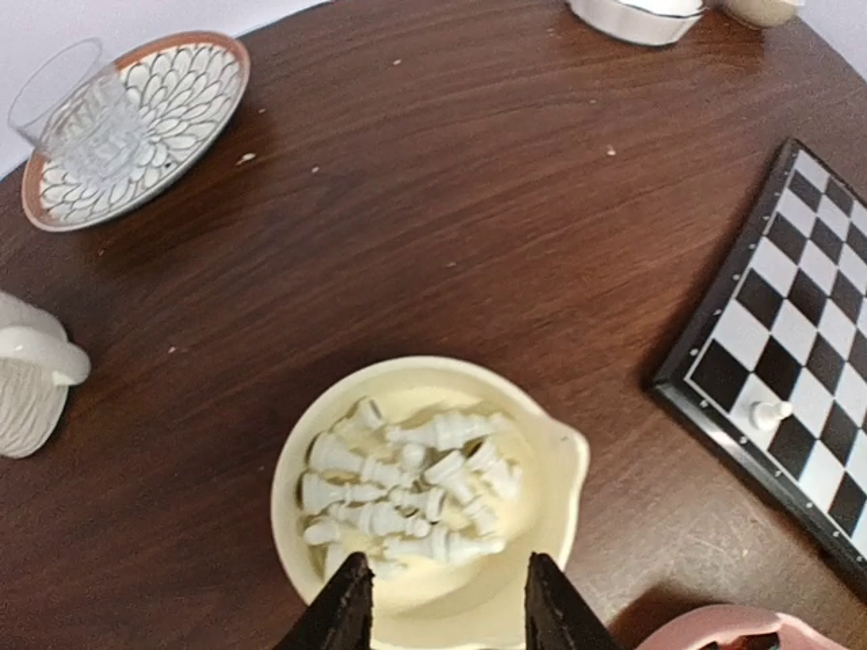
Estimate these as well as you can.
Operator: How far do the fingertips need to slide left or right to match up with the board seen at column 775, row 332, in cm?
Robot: Maybe 19.4 centimeters to the right.
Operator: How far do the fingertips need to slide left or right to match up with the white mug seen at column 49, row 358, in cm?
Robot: Maybe 20.6 centimeters to the left.
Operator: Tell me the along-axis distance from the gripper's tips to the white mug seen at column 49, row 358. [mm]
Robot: It's 89 millimeters.
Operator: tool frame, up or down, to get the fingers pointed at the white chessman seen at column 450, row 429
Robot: Move the gripper down.
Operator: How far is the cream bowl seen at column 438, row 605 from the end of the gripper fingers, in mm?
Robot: approx 115 millimeters
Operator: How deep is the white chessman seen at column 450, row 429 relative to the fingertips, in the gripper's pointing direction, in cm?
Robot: It's 10.0 centimeters.
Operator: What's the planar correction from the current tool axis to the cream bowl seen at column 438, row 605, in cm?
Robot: It's 0.5 centimeters to the left and 10.1 centimeters down.
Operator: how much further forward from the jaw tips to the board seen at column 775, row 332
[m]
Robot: 0.144 meters more.
